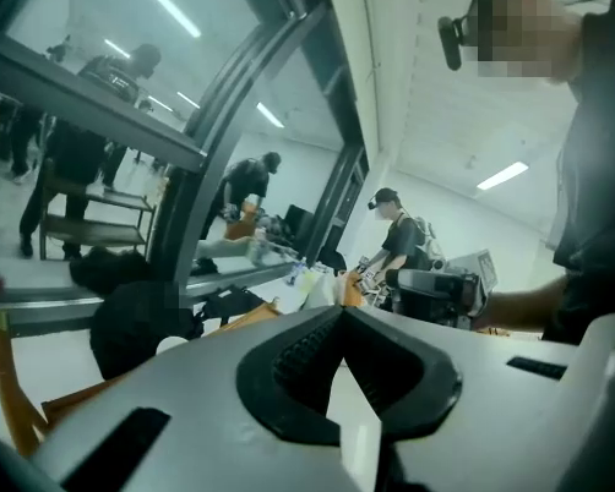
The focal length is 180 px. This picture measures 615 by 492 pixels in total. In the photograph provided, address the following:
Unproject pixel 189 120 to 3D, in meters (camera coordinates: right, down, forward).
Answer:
(-0.480, -0.462, 0.570)

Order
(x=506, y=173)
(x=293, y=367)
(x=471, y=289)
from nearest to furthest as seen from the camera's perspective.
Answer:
(x=293, y=367) < (x=471, y=289) < (x=506, y=173)

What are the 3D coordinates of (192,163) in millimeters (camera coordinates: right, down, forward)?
(-423, -281, 585)

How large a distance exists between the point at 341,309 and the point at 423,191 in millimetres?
4191

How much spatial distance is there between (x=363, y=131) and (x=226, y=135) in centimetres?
170.7

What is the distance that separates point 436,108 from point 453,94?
13.61 inches

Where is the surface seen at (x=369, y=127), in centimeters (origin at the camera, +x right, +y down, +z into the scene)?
(73.0, -144.9, 188.5)

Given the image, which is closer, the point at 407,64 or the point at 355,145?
the point at 407,64

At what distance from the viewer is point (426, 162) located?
2.888 meters

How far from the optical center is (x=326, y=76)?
1089mm

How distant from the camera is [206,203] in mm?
682

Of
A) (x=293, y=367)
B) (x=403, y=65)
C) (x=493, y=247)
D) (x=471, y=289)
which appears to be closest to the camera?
(x=293, y=367)

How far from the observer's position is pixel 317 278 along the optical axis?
1.699 metres

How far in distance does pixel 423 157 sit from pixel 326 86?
2.615 m

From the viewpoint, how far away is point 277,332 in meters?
0.086

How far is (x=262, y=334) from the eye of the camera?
84mm

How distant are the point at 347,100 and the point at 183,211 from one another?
1.615m

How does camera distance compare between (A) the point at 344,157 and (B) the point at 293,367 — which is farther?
(A) the point at 344,157

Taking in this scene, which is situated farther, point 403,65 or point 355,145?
point 355,145

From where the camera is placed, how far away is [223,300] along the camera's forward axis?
971 mm

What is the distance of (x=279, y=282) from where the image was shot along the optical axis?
1.656 m

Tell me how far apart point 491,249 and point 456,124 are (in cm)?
282.5

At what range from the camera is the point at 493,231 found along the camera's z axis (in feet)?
8.977
